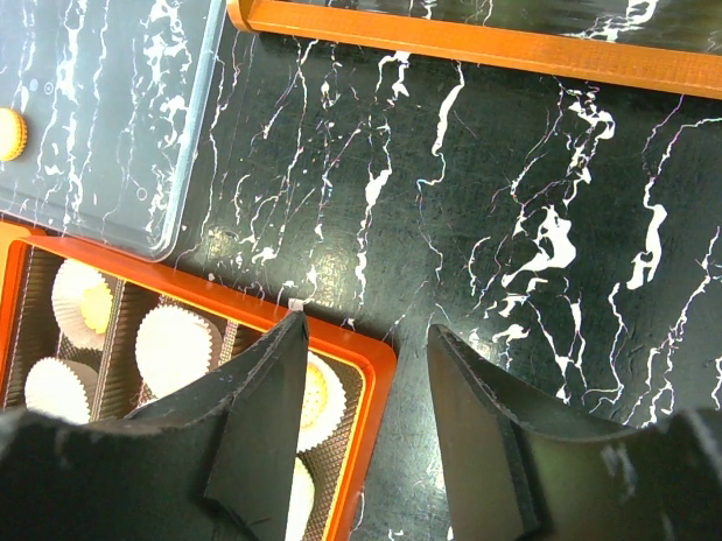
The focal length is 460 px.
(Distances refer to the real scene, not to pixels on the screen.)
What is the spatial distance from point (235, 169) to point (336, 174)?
0.087 metres

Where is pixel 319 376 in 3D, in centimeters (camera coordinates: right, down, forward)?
(-2.8, 7.1, 30.9)

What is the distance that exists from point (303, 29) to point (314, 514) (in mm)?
337

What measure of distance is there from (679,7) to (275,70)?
26.6 cm

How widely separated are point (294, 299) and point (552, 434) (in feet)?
0.972

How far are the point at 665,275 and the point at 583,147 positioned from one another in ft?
0.299

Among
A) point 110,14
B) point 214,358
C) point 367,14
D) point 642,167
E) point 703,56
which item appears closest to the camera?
point 703,56

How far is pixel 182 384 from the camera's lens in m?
0.343

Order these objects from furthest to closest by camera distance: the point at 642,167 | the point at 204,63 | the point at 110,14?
the point at 110,14 > the point at 204,63 > the point at 642,167

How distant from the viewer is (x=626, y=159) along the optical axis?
272 mm

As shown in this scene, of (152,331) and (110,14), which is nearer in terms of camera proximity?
(152,331)

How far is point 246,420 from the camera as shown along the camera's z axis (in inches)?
3.23

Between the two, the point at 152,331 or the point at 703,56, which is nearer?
the point at 703,56

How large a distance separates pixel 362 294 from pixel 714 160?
23.0cm

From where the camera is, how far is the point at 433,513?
0.316 m

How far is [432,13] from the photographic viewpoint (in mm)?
308

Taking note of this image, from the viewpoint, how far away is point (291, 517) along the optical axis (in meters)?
0.314

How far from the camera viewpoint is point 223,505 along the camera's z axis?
6.9 centimetres

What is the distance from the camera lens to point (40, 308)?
39.7 cm

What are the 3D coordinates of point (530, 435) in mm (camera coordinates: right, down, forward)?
(23, 22, 61)

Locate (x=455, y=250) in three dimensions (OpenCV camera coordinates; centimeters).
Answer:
(6.4, -1.4, 30.8)

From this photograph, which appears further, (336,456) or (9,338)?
(9,338)

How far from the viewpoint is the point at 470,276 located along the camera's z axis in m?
0.304
